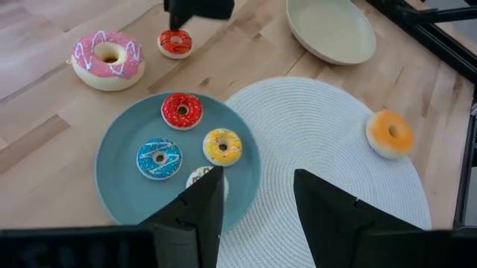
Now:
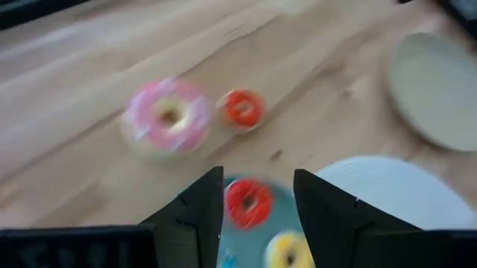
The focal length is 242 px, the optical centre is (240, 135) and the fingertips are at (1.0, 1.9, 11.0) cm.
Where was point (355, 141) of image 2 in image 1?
[269, 68]
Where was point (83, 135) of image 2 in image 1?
[35, 82]
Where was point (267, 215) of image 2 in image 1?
[199, 117]
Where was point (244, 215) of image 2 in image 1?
[180, 119]
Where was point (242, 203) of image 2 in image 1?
[177, 110]
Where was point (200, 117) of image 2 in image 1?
[135, 53]
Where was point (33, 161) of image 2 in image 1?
out of view
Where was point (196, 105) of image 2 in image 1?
[130, 45]
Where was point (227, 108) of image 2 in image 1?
[161, 44]
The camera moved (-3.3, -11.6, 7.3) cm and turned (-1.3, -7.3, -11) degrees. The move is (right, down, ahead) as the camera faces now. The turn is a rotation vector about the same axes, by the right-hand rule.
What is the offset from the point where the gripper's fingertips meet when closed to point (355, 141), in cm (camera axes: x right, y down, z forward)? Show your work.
In image 1: (269, 68)
Lens distortion: small
Without the rotation = (269, 68) rotated by (1.3, 7.3, 11) degrees = (314, 70)
Shift in y = 70 - 141 = -71 px
Pixels from centre = 70 - 135 = -65 px
Depth = (focal length · move down - pixels from centre · move ahead) / shift = (242 · (-11.6) - (-65) · 7.3) / (-71) = (-2807.2 - (-474.5)) / (-71) = -2332.7 / (-71) = 32.9 cm
Right of the camera = (x - centre x) · depth / focal length = (355 - 240) · 32.9 / 242 = 15.6 cm
Down from the camera = (y - centre y) · depth / focal length = (141 - 135) · 32.9 / 242 = 0.8 cm
From the fingertips = (right, down, depth) - fingertips = (15.6, 0.8, 32.9) - (1.0, 1.9, 11.0) = (14.6, -1.1, 21.9) cm
Between the fingers? no
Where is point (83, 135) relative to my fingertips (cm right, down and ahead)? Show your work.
In image 1: (35, 82)
Lens distortion: small
Without the rotation = (35, 82) rotated by (1.3, 7.3, 11) degrees = (94, 49)
Shift in y = 49 - 135 = -86 px
Pixels from centre = 49 - 135 = -86 px
Depth = (focal length · move down - pixels from centre · move ahead) / shift = (242 · (-11.6) - (-86) · 7.3) / (-86) = (-2807.2 - (-627.8)) / (-86) = -2179.4 / (-86) = 25.3 cm
Right of the camera = (x - centre x) · depth / focal length = (83 - 240) · 25.3 / 242 = -16.4 cm
Down from the camera = (y - centre y) · depth / focal length = (135 - 135) · 25.3 / 242 = 0.0 cm
From the fingertips = (right, down, depth) - fingertips = (-16.4, 0.0, 25.3) - (1.0, 1.9, 11.0) = (-17.4, -1.9, 14.3) cm
Between the fingers? no
